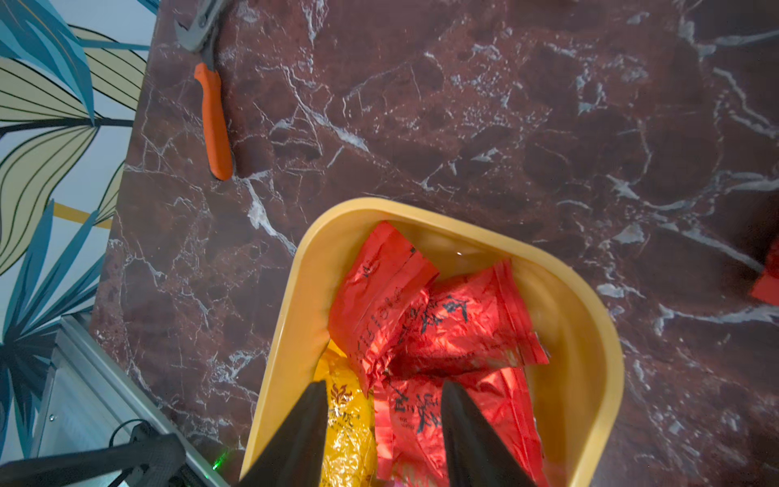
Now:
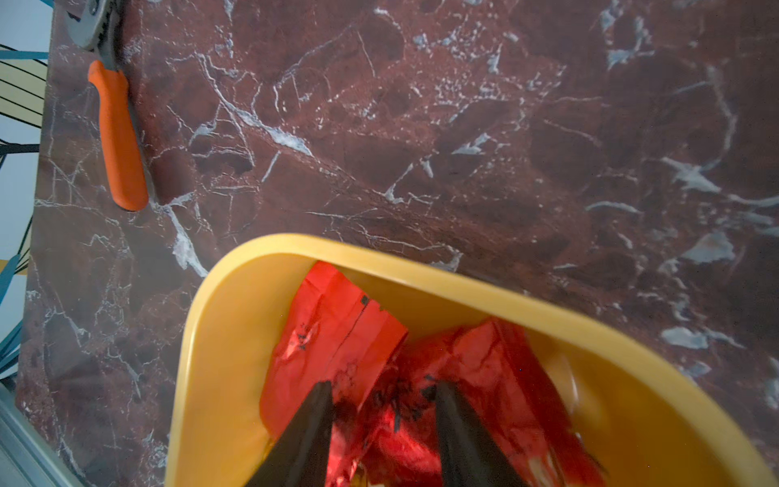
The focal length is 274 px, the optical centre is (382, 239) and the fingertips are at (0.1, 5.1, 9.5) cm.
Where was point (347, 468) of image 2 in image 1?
[387, 352]
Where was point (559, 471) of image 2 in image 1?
[522, 357]
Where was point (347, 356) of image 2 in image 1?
[396, 283]
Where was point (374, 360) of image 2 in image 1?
[414, 287]
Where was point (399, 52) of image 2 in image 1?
[439, 85]
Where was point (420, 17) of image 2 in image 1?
[457, 63]
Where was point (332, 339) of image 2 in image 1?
[387, 272]
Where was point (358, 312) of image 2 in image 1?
[407, 257]
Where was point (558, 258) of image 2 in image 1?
[536, 235]
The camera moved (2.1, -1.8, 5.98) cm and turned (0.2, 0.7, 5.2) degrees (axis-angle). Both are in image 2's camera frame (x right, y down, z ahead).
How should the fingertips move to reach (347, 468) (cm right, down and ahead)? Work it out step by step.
In image 1: (387, 352)
Lens distortion: small
Without the rotation = (387, 352) rotated by (-0.2, -0.7, -5.2) degrees = (394, 352)
Parallax in y = 352 - 468 = -116 px
Pixels from centre = 352 - 239 = 113 px
Depth = (focal length · move down - pixels from centre · move ahead) / parallax = (274 · (-1.8) - 113 · 5.98) / (-116) = (-493.2 - 675.74) / (-116) = -1168.94 / (-116) = 10.1 cm
Right of the camera ≈ -1.3 cm
Down from the camera ≈ 7.9 cm
From the fingertips = (right, down, depth) - fingertips = (-1.3, 7.9, 10.1) - (0.1, 5.1, 9.5) = (-1.4, 2.8, 0.6) cm
If I closed now, would that point be between the fingertips? no
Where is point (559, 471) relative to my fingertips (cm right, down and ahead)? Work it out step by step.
In image 1: (522, 357)
Lens distortion: small
Without the rotation = (522, 357) rotated by (-0.2, -0.7, -5.2) degrees = (528, 344)
Parallax in y = 344 - 471 = -127 px
Pixels from centre = 344 - 239 = 105 px
Depth = (focal length · move down - pixels from centre · move ahead) / parallax = (274 · (-1.8) - 105 · 5.98) / (-127) = (-493.2 - 627.9) / (-127) = -1121.1 / (-127) = 8.8 cm
Right of the camera ≈ 5.7 cm
Down from the camera ≈ 7.0 cm
From the fingertips = (right, down, depth) - fingertips = (5.7, 7.0, 8.8) - (0.1, 5.1, 9.5) = (5.6, 1.9, -0.7) cm
If I closed now, would that point be between the fingertips? no
